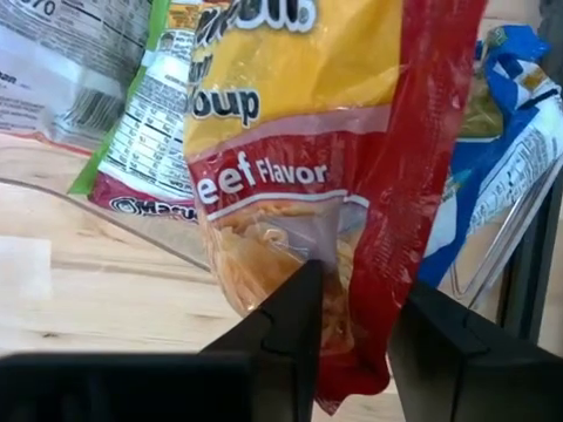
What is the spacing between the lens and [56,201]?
288mm

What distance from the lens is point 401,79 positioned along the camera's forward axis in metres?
0.079

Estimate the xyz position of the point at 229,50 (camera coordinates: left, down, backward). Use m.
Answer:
(0.014, -0.044, -0.106)

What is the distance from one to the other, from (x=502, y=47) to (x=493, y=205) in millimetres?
63

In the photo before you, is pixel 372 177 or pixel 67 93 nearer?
pixel 372 177

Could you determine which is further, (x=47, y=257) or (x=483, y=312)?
(x=47, y=257)

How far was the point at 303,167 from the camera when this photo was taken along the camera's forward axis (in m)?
0.096

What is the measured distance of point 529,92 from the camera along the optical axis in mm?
136

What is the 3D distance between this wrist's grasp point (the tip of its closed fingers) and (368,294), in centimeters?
2.3

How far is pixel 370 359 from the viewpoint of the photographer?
0.294 ft

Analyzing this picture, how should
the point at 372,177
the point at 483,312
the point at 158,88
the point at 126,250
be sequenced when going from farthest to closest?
the point at 126,250 > the point at 483,312 > the point at 158,88 > the point at 372,177

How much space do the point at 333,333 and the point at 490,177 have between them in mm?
87

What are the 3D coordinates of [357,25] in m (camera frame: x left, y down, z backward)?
(-0.017, -0.042, -0.085)

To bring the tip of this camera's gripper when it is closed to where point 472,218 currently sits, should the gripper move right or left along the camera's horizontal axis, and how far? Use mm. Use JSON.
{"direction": "right", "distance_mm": 47}

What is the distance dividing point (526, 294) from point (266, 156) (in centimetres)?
22.7

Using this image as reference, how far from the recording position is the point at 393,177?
79 millimetres

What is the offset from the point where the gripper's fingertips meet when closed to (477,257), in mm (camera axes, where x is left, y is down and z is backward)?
(-113, 12, -139)

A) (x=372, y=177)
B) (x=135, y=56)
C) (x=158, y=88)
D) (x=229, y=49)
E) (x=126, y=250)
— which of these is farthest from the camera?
(x=126, y=250)

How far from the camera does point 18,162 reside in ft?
0.948

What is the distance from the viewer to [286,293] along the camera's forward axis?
0.081 meters

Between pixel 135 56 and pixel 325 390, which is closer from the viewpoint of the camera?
pixel 325 390

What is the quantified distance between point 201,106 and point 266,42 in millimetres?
27

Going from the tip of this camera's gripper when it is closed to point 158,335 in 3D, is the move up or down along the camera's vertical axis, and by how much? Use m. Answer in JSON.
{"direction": "down", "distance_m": 0.073}

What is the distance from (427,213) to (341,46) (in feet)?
0.143

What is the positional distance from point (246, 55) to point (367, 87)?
0.036 meters

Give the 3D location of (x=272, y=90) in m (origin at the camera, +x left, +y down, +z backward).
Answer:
(0.002, -0.031, -0.098)

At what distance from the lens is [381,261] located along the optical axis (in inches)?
3.18
